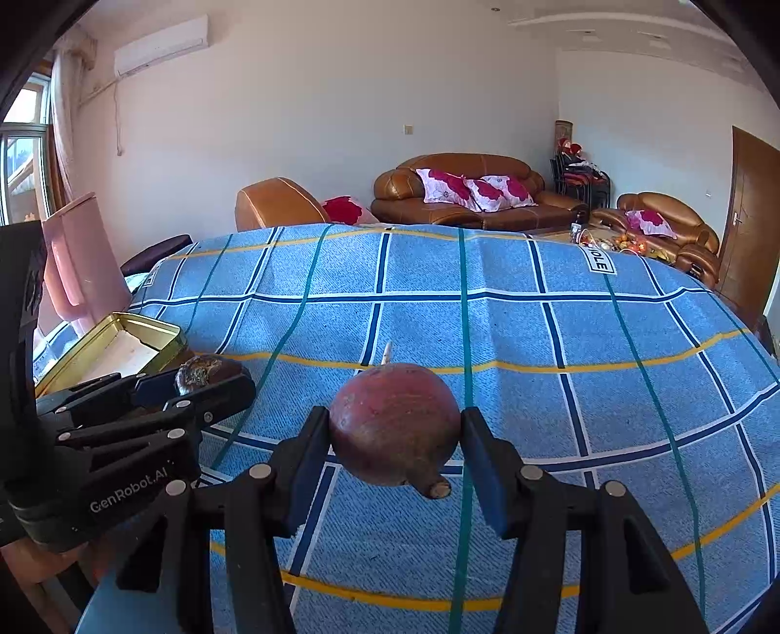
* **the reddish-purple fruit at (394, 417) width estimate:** 47 mm
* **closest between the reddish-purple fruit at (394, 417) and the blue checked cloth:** the reddish-purple fruit
